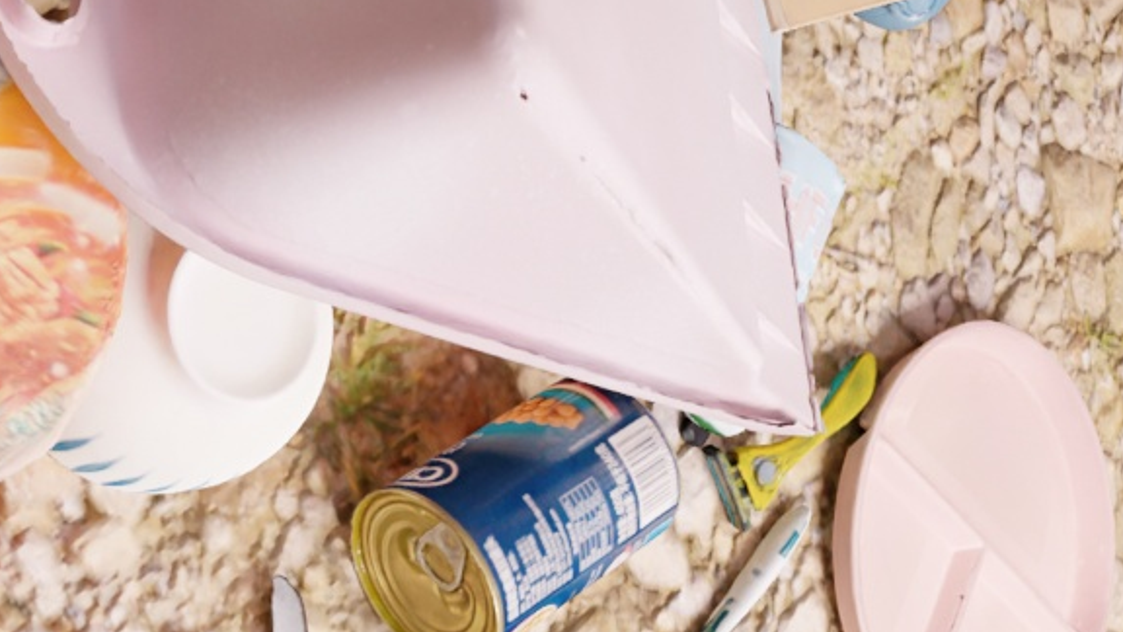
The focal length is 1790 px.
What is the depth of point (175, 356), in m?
0.557
